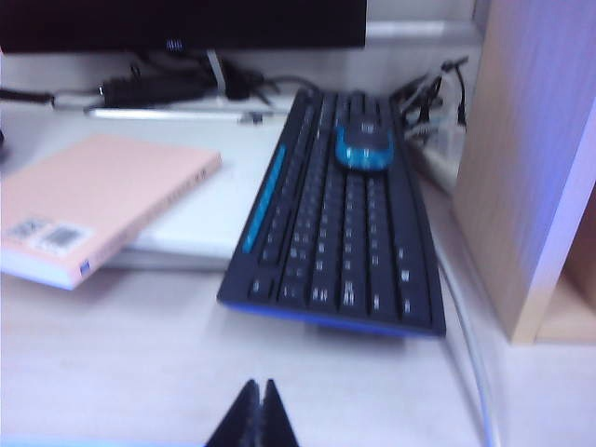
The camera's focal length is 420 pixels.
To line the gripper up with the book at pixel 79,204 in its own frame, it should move 18.1 cm left and 8.9 cm down.
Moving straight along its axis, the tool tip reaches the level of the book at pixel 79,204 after 24.1 cm.
